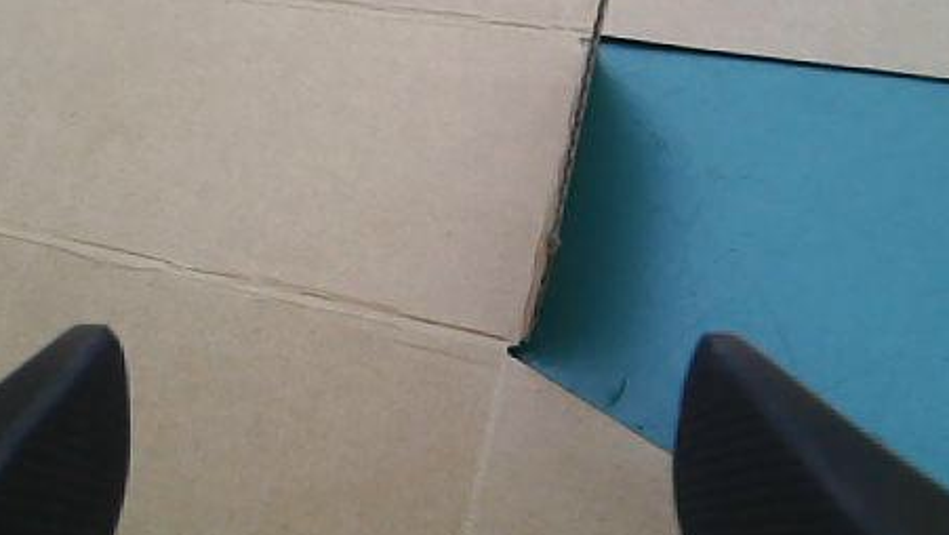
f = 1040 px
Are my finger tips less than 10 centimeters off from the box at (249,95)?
no
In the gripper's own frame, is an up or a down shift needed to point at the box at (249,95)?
down
